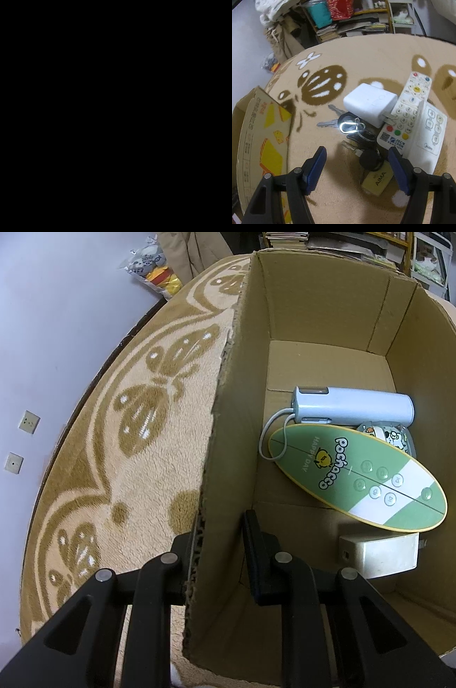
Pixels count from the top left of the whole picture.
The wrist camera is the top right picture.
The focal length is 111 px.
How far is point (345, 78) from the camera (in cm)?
21.6
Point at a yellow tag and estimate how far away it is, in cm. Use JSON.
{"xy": [378, 180], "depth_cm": 12.8}
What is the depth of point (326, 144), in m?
0.169
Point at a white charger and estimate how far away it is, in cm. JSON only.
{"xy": [370, 102], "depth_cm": 14.1}
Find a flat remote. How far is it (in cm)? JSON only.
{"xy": [429, 129], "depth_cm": 11.6}
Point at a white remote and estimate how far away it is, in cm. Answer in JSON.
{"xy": [408, 111], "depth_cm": 14.2}
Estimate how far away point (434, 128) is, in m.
0.117
